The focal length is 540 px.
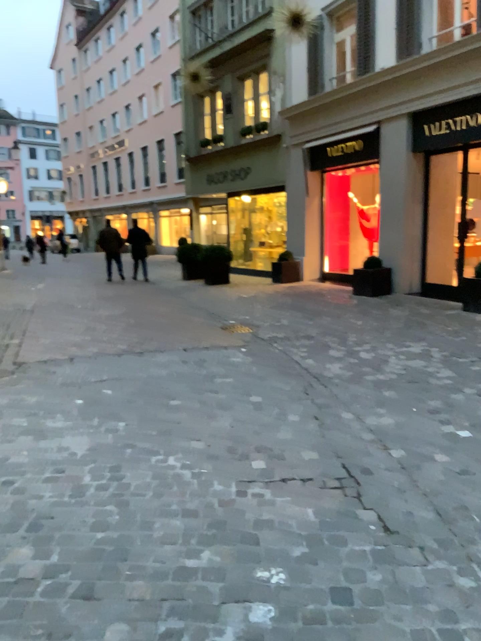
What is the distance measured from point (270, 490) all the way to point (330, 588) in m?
0.75

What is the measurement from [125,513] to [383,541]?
115cm

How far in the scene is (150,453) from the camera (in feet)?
10.3

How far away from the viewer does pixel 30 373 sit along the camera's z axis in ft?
16.1

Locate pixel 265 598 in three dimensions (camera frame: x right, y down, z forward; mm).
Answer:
(93, 1019, 1914)

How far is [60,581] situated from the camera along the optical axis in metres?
2.02

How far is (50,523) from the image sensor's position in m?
2.40

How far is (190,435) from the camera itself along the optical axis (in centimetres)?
340

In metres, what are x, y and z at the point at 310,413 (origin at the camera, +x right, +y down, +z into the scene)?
(0.51, 0.71, 3.82)

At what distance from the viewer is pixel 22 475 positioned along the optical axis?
9.43 feet

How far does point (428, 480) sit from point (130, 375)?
280 centimetres

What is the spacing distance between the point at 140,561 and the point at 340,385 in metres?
2.66

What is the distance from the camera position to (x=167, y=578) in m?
2.02

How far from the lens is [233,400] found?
4.09 m

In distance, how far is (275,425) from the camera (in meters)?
3.58

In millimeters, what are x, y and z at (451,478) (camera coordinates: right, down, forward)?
(1106, 863, 2801)

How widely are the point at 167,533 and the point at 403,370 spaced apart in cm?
311

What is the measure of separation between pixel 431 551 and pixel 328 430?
1.32 meters
